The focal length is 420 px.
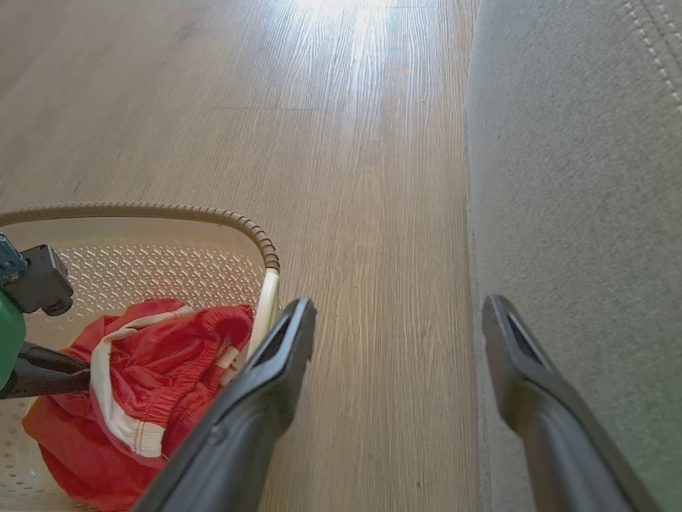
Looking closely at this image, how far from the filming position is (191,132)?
0.648 m

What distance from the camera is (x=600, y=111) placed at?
153mm

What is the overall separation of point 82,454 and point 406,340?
0.293m

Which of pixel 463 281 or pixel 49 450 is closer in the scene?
pixel 49 450

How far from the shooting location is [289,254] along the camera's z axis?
50.9 centimetres

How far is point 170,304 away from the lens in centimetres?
39.8

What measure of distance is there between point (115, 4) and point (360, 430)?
98.1 cm

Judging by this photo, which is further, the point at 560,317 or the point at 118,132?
the point at 118,132

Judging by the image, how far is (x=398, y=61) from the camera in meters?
0.688

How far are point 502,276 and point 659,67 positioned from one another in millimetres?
135

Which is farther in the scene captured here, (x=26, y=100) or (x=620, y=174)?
(x=26, y=100)

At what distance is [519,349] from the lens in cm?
8.7

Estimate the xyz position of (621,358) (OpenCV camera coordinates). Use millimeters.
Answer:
(88, 32, 122)

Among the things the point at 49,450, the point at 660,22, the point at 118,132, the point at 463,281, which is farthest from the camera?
the point at 118,132

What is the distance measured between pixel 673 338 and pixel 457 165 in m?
0.478

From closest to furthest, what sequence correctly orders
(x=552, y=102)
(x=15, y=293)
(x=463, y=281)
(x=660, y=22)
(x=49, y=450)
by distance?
(x=660, y=22)
(x=552, y=102)
(x=15, y=293)
(x=49, y=450)
(x=463, y=281)

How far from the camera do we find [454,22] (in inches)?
29.02

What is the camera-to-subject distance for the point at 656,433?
10.5 cm

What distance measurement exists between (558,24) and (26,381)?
0.397 m

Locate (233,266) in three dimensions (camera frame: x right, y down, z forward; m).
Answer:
(-0.088, 0.010, 0.367)

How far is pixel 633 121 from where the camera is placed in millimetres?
135

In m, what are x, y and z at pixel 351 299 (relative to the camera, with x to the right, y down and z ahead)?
(0.012, 0.050, 0.468)

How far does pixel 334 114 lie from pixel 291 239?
230mm
